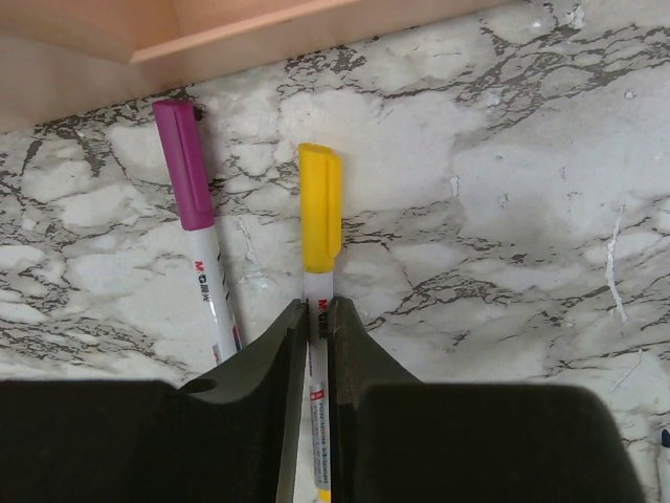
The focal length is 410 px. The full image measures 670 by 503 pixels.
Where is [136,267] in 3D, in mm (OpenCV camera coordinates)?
(-75, 4, 152)

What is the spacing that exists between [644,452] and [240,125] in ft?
0.656

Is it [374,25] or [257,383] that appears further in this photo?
[374,25]

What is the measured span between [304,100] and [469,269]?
0.265 ft

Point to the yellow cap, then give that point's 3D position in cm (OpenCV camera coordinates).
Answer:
[320,204], at (-0.6, -1.6, 13.0)

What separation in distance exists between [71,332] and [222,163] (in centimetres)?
9.4

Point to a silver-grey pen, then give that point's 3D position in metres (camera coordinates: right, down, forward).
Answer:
[319, 288], at (-0.007, 0.011, 0.142)

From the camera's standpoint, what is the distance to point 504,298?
0.485ft

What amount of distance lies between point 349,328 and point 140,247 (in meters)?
0.088

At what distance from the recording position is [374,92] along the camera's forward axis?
0.426ft

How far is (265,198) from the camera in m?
0.142

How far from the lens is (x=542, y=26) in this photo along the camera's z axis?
12.2 centimetres

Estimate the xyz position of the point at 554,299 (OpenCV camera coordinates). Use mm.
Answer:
(78, 15, 147)

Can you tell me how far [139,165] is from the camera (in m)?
0.140

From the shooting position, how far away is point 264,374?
0.263 ft

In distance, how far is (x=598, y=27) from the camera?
0.397 feet

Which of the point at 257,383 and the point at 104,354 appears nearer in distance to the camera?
the point at 257,383

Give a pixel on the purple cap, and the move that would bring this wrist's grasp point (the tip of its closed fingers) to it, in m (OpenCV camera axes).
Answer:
(184, 162), offset (-0.041, -0.048, -0.021)

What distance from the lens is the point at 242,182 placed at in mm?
140

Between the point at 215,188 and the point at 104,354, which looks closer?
the point at 215,188
